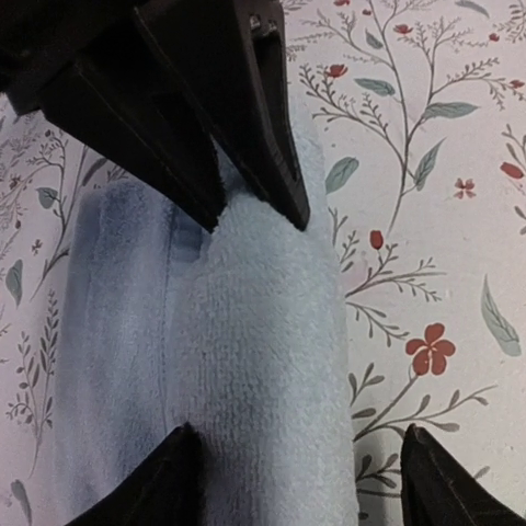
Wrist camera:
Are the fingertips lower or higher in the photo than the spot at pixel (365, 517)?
Higher
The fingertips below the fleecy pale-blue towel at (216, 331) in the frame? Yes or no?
Yes
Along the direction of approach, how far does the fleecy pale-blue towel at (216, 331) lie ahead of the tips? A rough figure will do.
Around 14 millimetres
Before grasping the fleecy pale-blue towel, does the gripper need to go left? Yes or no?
Yes
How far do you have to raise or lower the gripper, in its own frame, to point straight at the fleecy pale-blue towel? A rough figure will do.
Up: 30 millimetres
